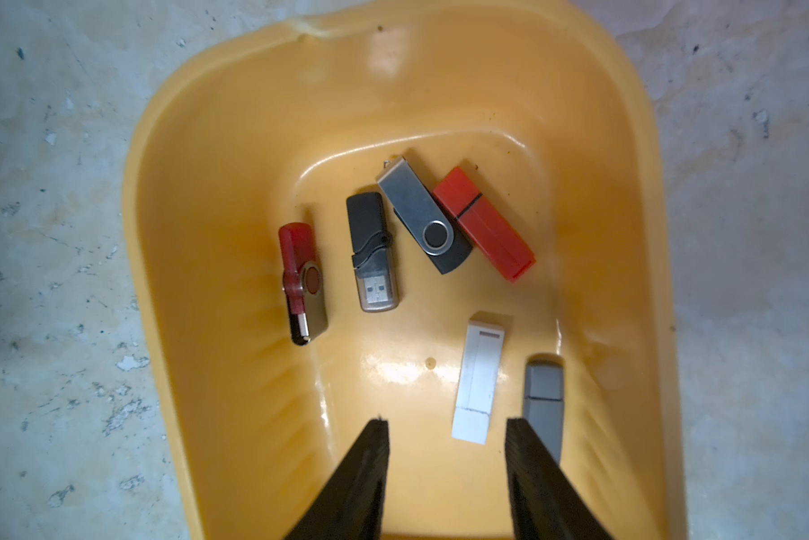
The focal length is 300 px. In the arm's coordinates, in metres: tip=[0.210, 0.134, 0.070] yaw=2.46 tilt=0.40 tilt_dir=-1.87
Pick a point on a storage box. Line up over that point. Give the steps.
Storage box: at (216, 211)
Spot straight below the gripper: (453, 360)
Gap right in the image ≈ -0.093 m
Gap up in the image ≈ 0.067 m
Image right, in the arm's axes = (cos(yaw), sin(yaw)) = (cos(2.46), sin(2.46)) = (-0.777, 0.630)
Image up, in the arm's axes = (-sin(yaw), cos(yaw)) = (-0.630, -0.777)
Move = gap right × image right + gap up × image up = -0.093 × (-0.777, 0.630) + 0.067 × (-0.630, -0.777) = (0.030, -0.111) m
New position = tip + move = (0.210, 0.134) + (0.030, -0.111) = (0.240, 0.023) m
Length of the move = √(0.030² + (-0.111)²) = 0.115 m
Lined up before moving (within 0.02 m)? 0.115 ≥ 0.02, so no
